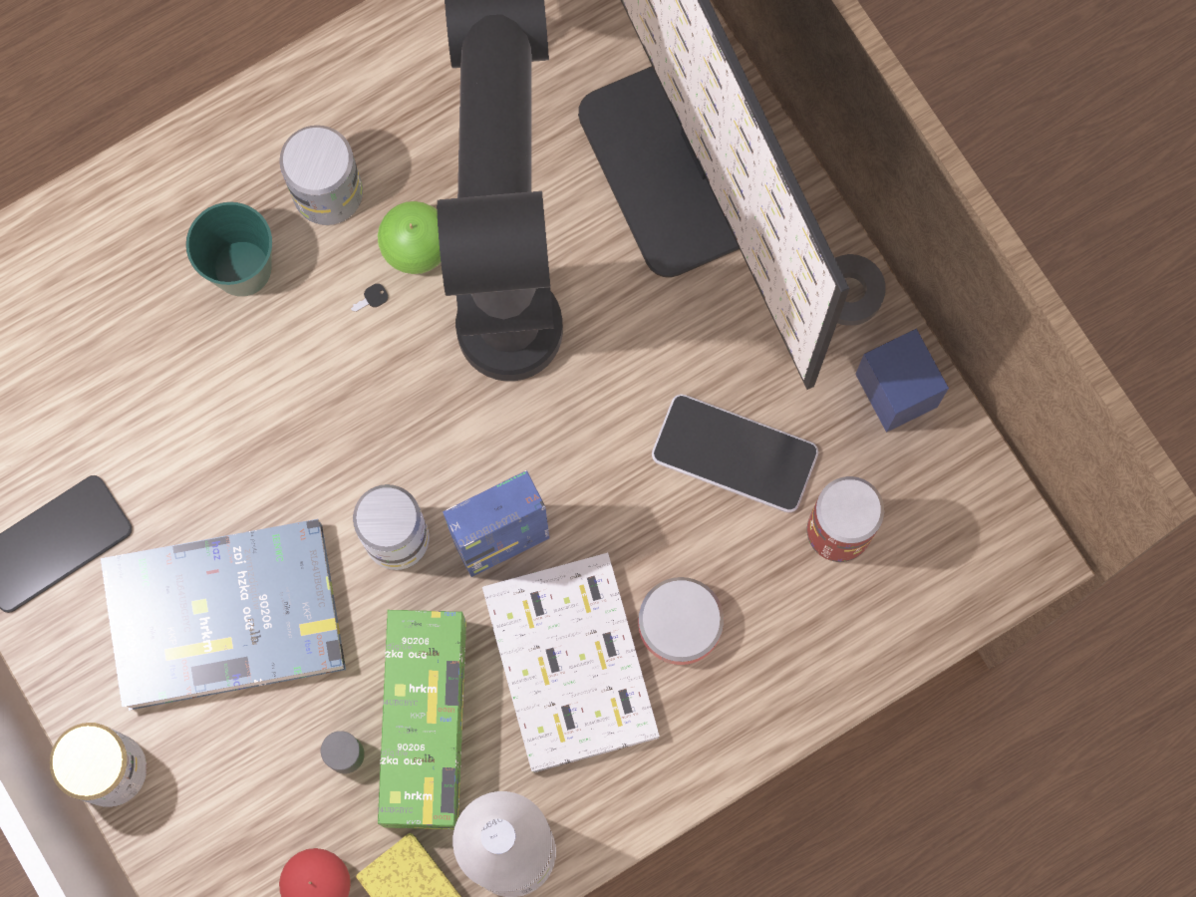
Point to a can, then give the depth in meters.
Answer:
(391, 526), 2.332 meters

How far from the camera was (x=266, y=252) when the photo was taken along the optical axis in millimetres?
2496

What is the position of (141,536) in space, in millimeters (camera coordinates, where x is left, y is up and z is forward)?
(466, -90, 2454)

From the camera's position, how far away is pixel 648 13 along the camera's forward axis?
2361 millimetres

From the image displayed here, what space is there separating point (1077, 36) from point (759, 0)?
3.557ft

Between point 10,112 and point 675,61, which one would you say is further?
point 10,112

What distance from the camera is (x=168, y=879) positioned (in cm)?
238.2

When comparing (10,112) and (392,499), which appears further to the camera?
(10,112)

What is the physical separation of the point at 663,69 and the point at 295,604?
0.65m

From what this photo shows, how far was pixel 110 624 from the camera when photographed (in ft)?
7.99

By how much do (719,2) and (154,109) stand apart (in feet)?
3.55

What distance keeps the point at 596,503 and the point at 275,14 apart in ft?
4.07

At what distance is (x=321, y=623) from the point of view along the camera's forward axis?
2.40 meters

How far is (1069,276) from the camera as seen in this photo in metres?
3.32

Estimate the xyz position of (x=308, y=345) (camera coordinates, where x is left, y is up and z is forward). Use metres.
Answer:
(0.300, 0.107, 2.496)

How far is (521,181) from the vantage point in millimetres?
2086

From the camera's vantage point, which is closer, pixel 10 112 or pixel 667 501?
pixel 667 501

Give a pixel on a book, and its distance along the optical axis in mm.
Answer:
(222, 614), 2402 mm

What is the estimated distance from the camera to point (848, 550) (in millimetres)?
2373
